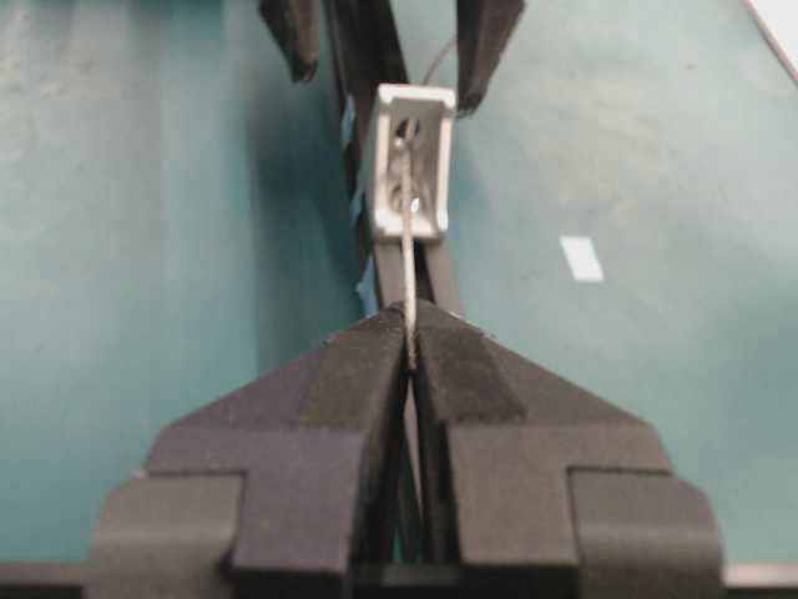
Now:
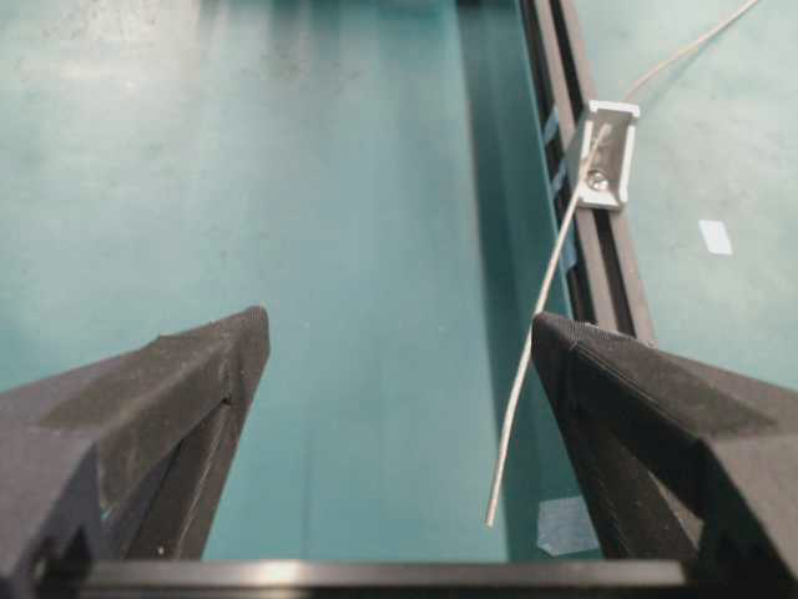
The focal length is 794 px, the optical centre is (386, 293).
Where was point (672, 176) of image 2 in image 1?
[524, 180]
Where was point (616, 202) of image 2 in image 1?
[433, 230]
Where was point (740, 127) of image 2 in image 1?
[606, 112]
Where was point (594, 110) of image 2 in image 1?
[387, 100]
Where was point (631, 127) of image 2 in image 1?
[446, 123]
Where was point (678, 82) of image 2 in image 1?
[529, 60]
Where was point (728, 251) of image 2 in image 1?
[599, 276]
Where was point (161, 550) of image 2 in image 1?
on the gripper
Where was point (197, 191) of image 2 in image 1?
out of view
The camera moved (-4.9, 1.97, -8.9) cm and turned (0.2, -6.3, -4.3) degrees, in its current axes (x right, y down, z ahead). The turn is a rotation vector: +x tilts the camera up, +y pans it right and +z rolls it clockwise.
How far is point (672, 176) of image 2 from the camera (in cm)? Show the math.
Match in image 1: (524, 180)
Lens distortion: small
With the camera's turn undone = (524, 180) rotated by (-0.2, 6.3, 4.3) degrees = (624, 194)
Shift in x = 624 - 672 = -48 px
Pixels from centre = 624 - 386 = 238 px
Depth = (focal length × move right - pixels from centre × move ahead) / shift = (794 × (-4.9) - 238 × (-8.9)) / (-48) = (-3890.6 - (-2118.2)) / (-48) = -1772.4 / (-48) = 36.9 cm
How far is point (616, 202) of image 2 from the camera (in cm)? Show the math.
Match in image 1: (433, 230)
Lens distortion: small
With the camera's turn undone = (433, 230) rotated by (-0.2, 6.3, 4.3) degrees = (526, 239)
Shift in x = 526 - 616 = -90 px
Pixels from centre = 526 - 386 = 140 px
Depth = (focal length × move right - pixels from centre × move ahead) / shift = (794 × (-4.9) - 140 × (-8.9)) / (-90) = (-3890.6 - (-1246)) / (-90) = -2644.6 / (-90) = 29.4 cm
